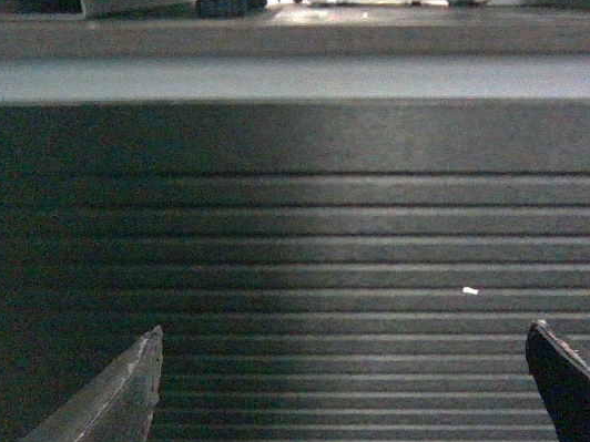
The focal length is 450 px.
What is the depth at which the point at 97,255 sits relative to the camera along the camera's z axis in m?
0.32

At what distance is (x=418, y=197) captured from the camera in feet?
0.96

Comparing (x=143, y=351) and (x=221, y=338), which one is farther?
(x=221, y=338)

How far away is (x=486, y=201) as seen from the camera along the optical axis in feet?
0.96

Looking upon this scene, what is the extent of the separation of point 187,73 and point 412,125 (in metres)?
0.14

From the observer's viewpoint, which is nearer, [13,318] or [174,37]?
[174,37]

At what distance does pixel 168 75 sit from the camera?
0.862ft

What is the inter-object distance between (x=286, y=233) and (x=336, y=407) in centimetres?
18.1

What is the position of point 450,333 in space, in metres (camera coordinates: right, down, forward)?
(0.122, 0.089, 0.343)

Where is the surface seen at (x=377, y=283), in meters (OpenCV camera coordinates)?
(0.061, 0.046, 0.324)

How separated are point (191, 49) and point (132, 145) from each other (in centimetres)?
7.0

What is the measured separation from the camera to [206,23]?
0.26 m

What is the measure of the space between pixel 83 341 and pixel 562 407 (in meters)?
0.35

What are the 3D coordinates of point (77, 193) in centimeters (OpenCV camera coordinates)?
(-14.3, -1.8, 29.2)

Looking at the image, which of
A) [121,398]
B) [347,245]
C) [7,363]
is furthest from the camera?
[7,363]

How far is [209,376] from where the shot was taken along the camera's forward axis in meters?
0.37

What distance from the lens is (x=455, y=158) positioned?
0.28 m

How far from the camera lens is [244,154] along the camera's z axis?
0.28 metres

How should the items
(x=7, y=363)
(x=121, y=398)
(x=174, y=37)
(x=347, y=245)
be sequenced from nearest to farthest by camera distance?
(x=121, y=398) < (x=174, y=37) < (x=347, y=245) < (x=7, y=363)

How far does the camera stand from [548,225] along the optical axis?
30.0cm

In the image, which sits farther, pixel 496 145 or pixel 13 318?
pixel 13 318

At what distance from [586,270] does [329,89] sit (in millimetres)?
227

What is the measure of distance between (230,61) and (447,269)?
0.668ft
